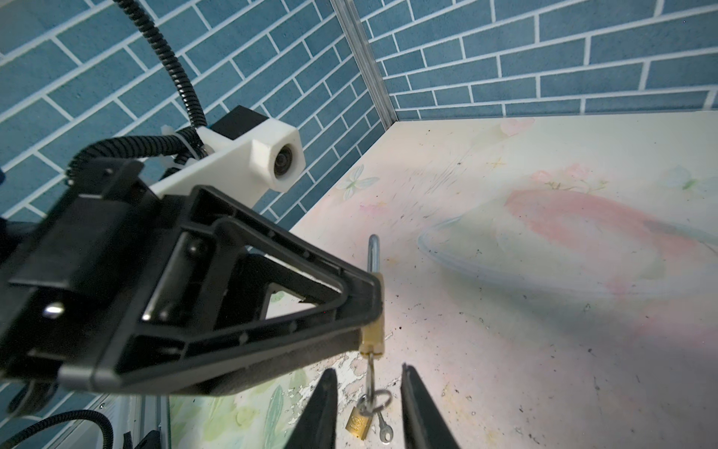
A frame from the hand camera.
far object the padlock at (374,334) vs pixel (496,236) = pixel (496,236)
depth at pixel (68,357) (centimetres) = 6.6
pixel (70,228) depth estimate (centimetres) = 7.2
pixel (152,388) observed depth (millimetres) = 73
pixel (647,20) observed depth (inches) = 11.8
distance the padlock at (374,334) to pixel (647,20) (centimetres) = 47.4
